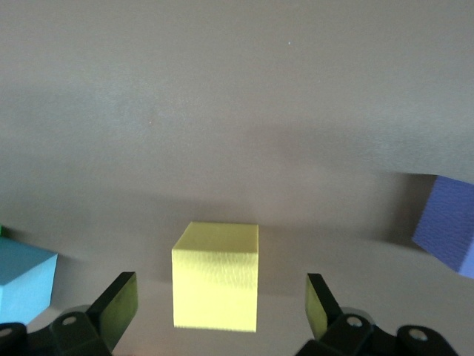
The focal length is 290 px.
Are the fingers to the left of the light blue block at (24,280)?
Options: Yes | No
No
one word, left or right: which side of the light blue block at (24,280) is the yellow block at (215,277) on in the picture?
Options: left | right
right
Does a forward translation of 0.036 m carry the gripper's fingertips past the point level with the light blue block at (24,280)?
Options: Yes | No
No
